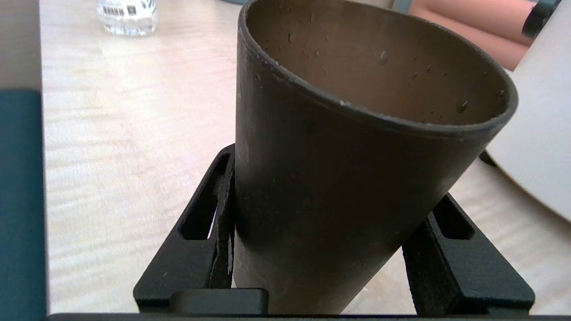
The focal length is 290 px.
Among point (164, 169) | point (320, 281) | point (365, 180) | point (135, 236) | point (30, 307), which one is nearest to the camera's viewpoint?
point (365, 180)

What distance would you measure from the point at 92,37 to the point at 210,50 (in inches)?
5.64

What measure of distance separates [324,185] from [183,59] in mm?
349

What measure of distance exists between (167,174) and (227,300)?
16.3cm

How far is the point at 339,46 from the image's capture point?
0.110 meters

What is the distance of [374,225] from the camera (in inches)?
2.74

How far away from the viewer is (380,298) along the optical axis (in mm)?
157

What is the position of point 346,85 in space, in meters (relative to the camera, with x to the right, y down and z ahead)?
(0.025, -0.031, 0.118)

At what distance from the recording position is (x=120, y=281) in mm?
145

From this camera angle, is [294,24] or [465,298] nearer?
[465,298]

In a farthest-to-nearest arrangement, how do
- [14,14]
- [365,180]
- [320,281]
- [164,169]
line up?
[14,14]
[164,169]
[320,281]
[365,180]

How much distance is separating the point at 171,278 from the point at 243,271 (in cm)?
4.6

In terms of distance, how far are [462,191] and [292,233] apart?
21.7 centimetres

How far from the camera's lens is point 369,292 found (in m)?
0.159

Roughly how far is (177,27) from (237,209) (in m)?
0.434

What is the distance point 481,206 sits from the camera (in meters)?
0.229

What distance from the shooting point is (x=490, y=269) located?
7.1cm

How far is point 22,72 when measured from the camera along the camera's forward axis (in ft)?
2.609

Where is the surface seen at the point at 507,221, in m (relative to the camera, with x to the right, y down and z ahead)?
(0.169, 0.044, 0.219)

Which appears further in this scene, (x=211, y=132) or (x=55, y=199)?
(x=211, y=132)

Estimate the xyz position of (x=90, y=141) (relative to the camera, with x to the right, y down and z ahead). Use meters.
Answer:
(-0.148, -0.017, 0.219)

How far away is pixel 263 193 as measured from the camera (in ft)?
0.248

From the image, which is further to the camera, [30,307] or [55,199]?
[30,307]
